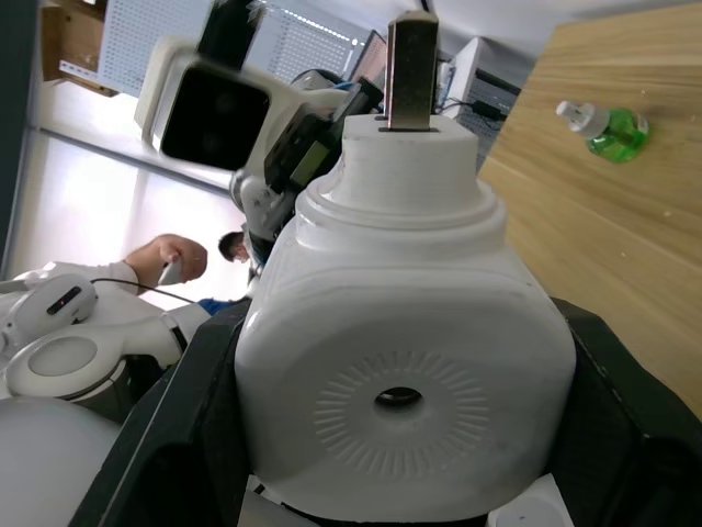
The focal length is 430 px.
**Which lies at the greater depth: the spot at pixel column 287, row 129 or the spot at pixel column 140, row 410?**
The spot at pixel column 287, row 129

**What's the depth to the spot at pixel column 251, row 432? [inches] Roughly is fine.**
3 inches

**Tell me which of the spot at pixel column 519, row 293 and the spot at pixel column 602, row 307 sits nearer to the lens.**
The spot at pixel column 519, row 293

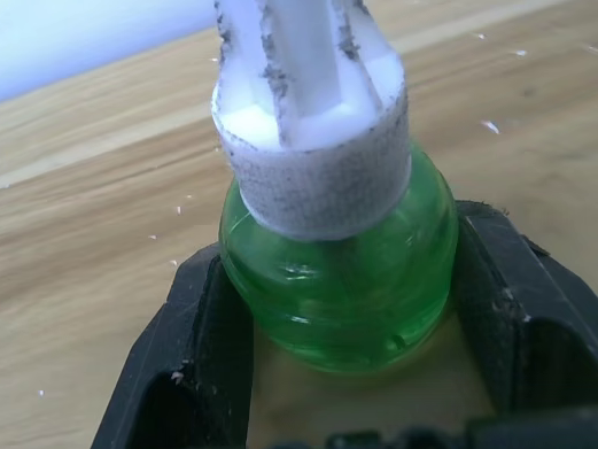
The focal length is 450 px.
**What's the depth to the spot at pixel column 515, row 249? [inches] Roughly is fine.**
3 inches

**Tell me which of the spot at pixel column 145, row 61 and the spot at pixel column 478, row 242 sits nearer to the lens.**
The spot at pixel column 478, row 242

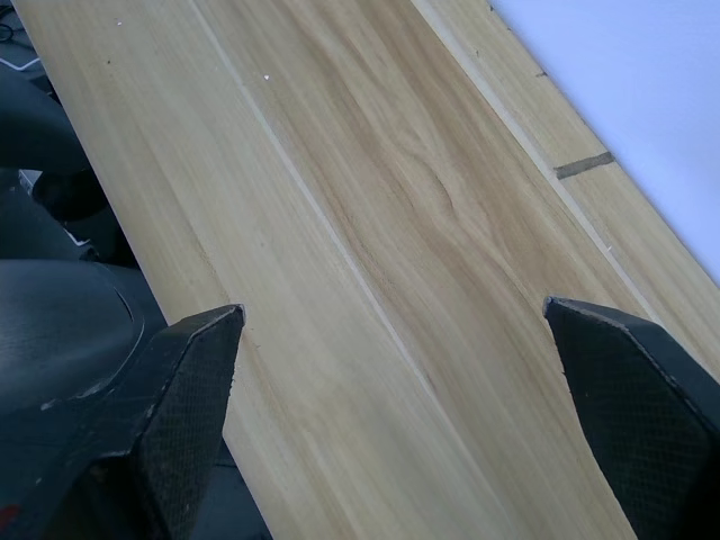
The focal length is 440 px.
**What's the depth to the spot at pixel column 335, row 236? [inches] Roughly is fine.**
11 inches

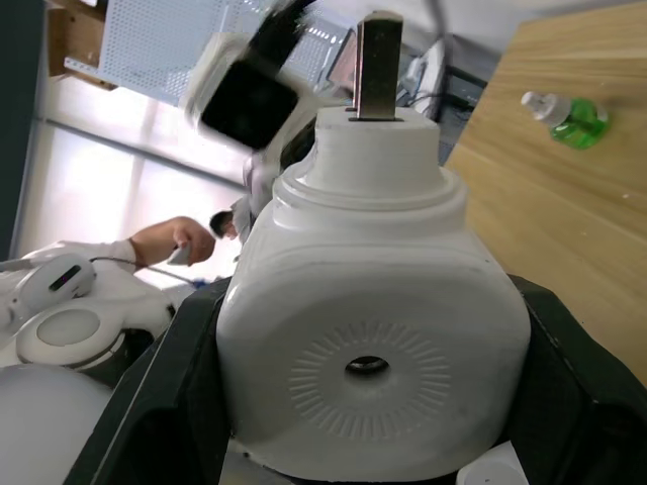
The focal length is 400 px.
**What's the depth to the spot at pixel column 558, row 233? [inches] Roughly is fine.**
16 inches

